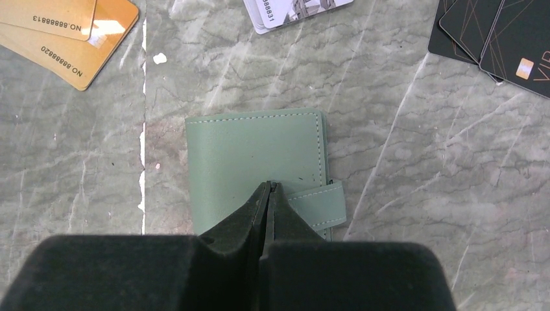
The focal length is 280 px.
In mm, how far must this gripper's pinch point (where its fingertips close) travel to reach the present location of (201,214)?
41

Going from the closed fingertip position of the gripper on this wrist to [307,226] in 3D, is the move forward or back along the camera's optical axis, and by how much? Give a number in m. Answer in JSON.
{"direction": "back", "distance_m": 0.061}

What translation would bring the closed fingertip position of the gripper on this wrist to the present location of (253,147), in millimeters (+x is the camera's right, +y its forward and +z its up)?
(-8, 3, 22)

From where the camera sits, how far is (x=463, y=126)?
0.556ft

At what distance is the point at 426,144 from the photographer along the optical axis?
0.168 m

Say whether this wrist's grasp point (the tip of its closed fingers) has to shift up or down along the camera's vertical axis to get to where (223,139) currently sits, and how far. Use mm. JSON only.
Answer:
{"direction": "up", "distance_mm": 26}

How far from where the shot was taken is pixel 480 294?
177 millimetres

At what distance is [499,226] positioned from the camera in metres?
0.175

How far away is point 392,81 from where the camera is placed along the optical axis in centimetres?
16.4

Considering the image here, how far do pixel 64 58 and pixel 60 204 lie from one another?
0.260 feet

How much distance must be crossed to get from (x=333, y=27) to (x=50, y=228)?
0.639 ft

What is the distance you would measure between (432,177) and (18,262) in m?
0.242

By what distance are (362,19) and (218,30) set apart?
8.2 cm

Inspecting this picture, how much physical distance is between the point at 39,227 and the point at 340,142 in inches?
6.93

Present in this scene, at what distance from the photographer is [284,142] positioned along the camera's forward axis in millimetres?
153

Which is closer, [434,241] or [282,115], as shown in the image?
[282,115]

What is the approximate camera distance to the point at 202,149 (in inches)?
5.97

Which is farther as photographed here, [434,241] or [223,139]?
[434,241]

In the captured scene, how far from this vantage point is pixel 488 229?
17.5cm

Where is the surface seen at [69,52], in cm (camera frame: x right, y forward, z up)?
(-11.2, 14.8, 5.4)

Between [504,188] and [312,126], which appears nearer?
[312,126]

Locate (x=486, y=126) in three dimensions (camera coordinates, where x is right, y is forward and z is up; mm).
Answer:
(126, 170, 17)

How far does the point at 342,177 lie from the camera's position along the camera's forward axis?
0.543 feet

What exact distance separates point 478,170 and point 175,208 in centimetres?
18.4

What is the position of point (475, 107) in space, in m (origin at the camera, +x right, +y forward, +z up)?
(0.118, 0.169, 0.028)
